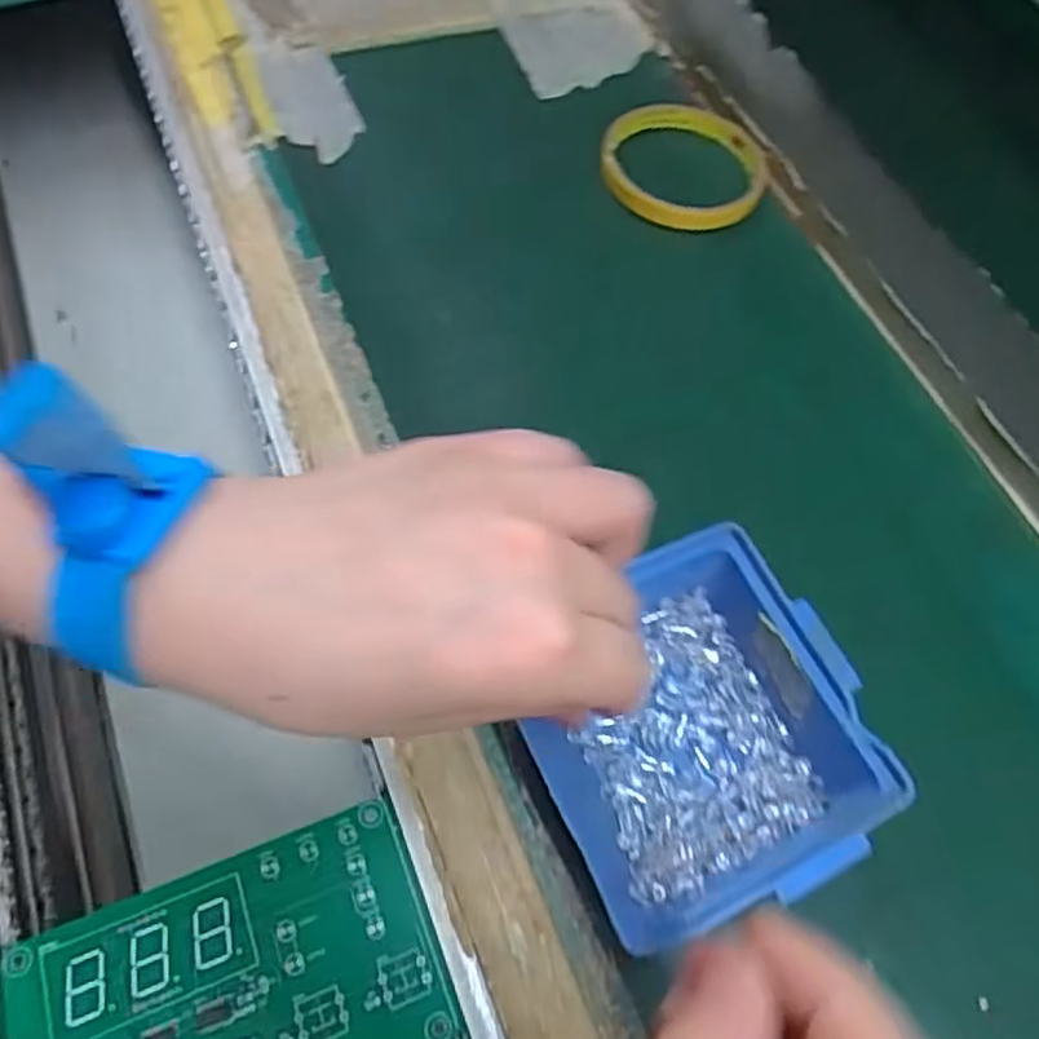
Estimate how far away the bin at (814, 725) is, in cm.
26.1
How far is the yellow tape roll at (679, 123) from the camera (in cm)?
42.7
